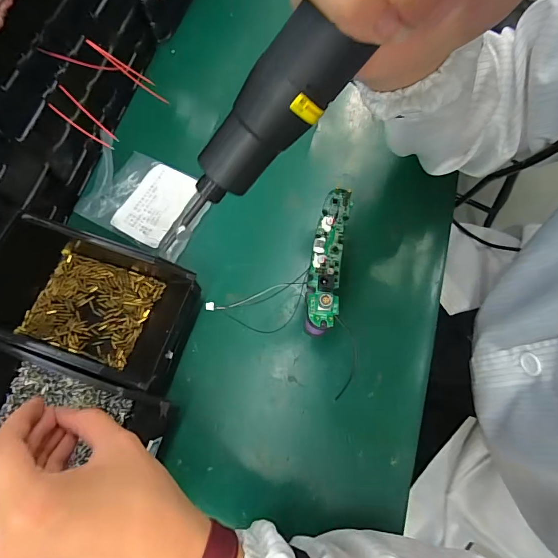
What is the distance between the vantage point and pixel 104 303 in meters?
0.375

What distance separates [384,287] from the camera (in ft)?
1.296

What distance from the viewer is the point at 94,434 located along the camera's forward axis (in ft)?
0.812

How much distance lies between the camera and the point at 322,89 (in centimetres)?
14.0

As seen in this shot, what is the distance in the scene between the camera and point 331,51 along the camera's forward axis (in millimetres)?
130

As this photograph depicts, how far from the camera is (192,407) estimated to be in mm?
346

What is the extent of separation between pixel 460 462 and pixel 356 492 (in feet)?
0.740

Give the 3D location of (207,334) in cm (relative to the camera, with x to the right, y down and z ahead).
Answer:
(-6.9, 5.3, 36.5)

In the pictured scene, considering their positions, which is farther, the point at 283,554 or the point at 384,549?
the point at 384,549

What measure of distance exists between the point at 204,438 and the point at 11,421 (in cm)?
15.2

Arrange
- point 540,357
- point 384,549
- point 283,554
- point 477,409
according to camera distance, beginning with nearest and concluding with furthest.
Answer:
point 283,554, point 384,549, point 540,357, point 477,409

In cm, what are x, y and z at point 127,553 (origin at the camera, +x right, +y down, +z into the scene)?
(-8.0, 14.6, 20.5)

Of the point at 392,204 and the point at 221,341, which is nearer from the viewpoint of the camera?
the point at 221,341

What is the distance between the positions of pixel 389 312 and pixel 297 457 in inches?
6.36

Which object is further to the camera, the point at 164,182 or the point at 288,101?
the point at 164,182

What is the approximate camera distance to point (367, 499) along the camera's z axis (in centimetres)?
31.0

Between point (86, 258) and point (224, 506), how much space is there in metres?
0.271

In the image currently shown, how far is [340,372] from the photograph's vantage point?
1.149ft

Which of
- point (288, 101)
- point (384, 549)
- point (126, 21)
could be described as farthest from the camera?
point (126, 21)

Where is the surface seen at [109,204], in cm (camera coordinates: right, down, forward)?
(-18.3, -8.1, 40.3)

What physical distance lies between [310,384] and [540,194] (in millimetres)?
467

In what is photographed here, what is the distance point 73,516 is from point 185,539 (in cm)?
6.0

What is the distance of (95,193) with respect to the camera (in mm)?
413
